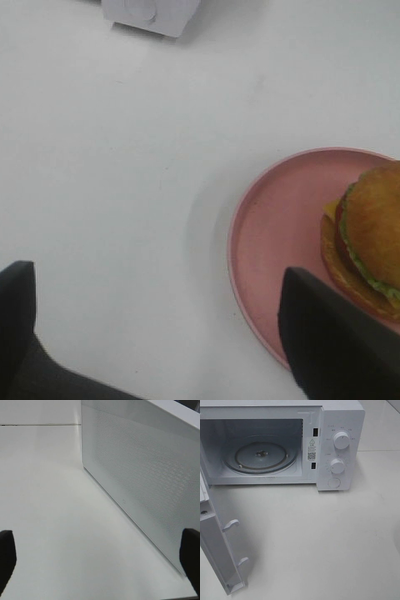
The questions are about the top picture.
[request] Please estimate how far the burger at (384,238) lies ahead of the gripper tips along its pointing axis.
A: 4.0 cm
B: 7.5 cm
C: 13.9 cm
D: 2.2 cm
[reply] C: 13.9 cm
